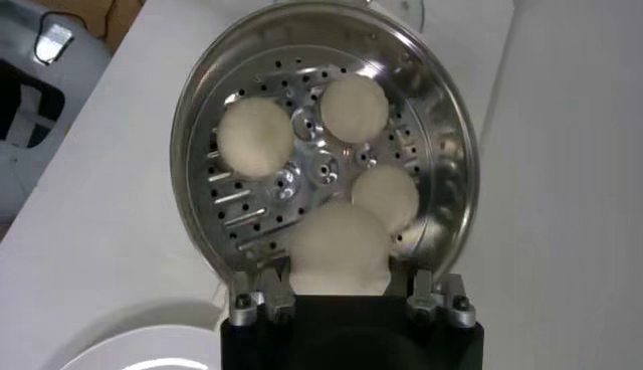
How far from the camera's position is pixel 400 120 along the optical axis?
1.314 ft

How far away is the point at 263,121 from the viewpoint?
0.301 metres

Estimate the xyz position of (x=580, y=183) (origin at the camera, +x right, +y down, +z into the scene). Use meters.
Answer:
(0.330, -0.004, 0.421)

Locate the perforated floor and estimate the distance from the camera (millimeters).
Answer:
(235, 197), 329 millimeters

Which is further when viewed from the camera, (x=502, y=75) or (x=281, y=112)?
(x=502, y=75)

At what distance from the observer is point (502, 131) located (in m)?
0.596

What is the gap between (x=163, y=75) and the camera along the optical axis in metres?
0.462

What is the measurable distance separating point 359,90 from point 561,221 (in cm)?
31.9

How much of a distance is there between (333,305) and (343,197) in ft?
0.691

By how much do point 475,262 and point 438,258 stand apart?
0.236 m

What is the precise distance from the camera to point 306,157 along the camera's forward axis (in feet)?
1.174

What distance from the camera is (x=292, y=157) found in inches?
13.90

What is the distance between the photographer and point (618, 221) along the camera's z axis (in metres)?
0.363

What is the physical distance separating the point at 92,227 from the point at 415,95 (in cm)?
43.4

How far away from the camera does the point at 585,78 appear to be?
0.484 metres

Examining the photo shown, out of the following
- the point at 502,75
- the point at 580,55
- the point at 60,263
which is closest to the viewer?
the point at 60,263

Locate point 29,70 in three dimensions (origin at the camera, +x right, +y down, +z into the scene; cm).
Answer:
(-76.5, -29.9, 84.5)

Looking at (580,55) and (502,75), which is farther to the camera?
(502,75)
